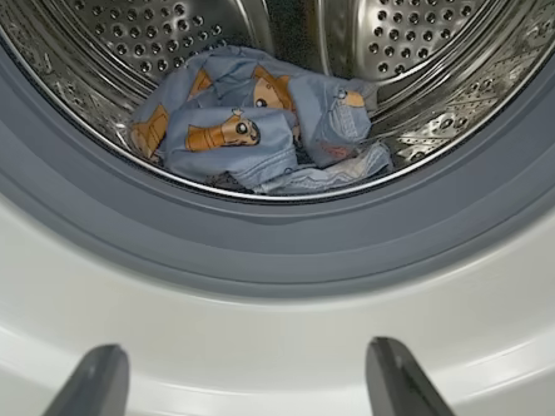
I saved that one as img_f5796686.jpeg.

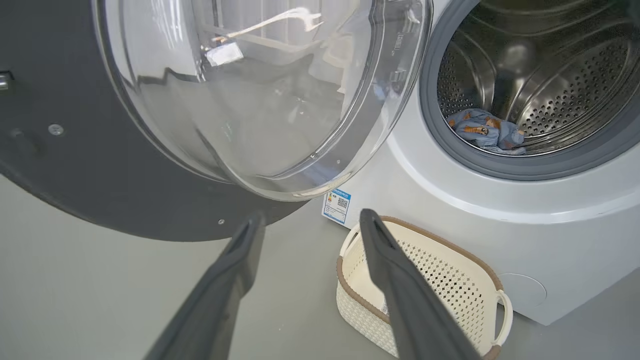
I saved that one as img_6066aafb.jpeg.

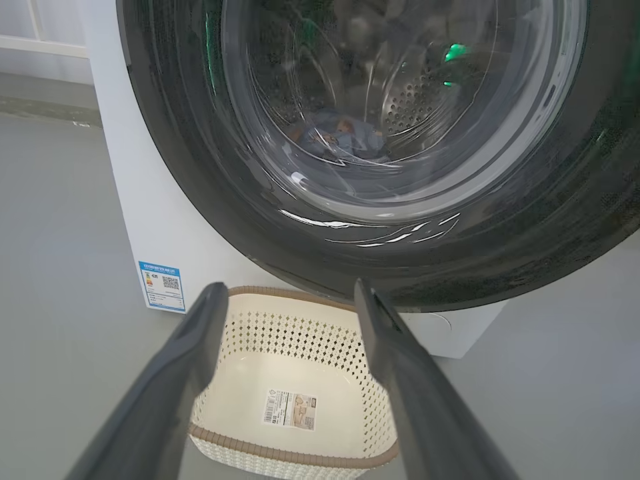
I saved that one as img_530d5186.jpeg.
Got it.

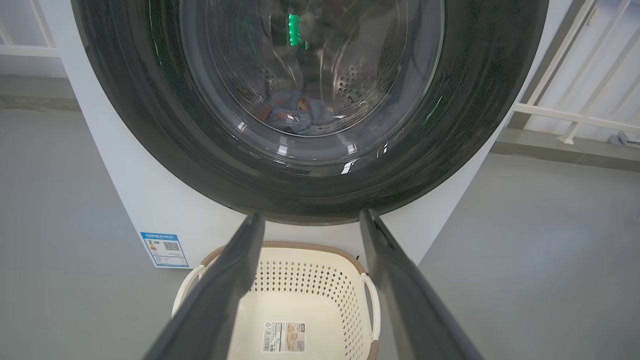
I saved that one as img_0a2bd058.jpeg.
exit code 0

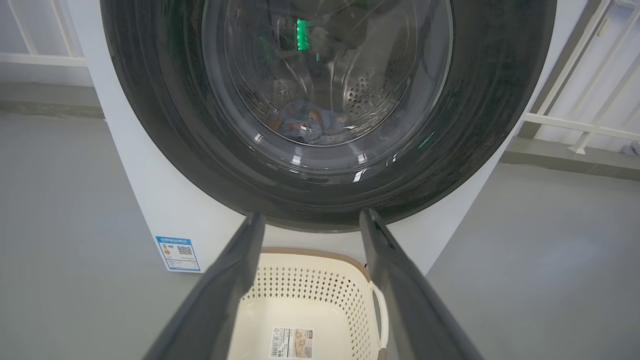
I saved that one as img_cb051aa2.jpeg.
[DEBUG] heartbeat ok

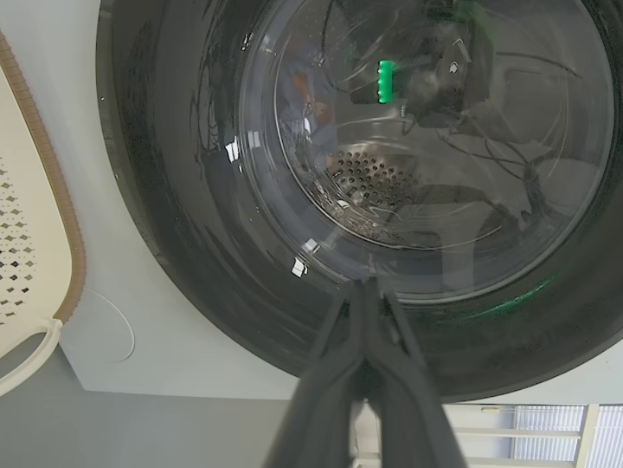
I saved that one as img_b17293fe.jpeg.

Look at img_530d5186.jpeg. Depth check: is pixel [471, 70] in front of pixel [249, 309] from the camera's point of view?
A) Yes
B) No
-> A)
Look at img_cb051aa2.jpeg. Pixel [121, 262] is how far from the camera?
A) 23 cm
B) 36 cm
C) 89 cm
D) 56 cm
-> D)
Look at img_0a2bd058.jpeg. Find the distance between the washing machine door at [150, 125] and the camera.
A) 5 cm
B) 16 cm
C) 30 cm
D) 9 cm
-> C)
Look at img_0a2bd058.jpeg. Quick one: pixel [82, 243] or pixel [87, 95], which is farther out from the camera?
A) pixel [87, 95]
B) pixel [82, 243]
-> B)
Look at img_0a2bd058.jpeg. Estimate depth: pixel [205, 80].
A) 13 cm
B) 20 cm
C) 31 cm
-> C)
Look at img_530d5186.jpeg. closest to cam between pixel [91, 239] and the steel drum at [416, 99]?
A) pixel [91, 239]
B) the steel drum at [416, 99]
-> B)
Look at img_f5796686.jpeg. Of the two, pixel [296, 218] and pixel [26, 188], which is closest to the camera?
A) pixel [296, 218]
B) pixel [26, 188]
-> B)
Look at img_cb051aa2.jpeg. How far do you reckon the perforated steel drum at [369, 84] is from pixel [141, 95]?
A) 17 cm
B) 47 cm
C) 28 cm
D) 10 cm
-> C)
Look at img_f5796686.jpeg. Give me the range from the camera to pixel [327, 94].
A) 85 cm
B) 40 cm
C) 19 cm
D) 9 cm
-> B)
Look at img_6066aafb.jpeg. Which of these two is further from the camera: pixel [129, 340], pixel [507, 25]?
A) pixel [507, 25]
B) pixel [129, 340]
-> A)
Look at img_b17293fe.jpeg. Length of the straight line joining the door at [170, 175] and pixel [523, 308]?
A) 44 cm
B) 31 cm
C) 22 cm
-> B)
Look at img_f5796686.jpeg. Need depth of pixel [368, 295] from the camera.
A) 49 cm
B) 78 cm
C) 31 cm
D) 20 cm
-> C)
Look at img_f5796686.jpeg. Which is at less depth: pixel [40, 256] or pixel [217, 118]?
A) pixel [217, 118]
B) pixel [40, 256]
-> B)
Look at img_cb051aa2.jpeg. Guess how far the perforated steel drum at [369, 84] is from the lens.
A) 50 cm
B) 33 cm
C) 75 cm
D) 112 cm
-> B)
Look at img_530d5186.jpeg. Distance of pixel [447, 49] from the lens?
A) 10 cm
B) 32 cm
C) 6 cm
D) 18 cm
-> B)
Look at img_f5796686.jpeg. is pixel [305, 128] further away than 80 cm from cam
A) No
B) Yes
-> A)
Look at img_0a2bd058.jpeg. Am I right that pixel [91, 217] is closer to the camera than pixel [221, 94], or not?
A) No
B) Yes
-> A)
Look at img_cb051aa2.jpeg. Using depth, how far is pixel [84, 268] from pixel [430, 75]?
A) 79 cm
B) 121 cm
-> A)
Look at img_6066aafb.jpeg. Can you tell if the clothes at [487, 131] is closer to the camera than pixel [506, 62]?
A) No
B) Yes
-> B)
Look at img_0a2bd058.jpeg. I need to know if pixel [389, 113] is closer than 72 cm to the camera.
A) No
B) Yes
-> B)
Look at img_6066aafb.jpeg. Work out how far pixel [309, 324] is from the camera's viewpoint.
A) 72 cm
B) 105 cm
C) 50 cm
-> C)
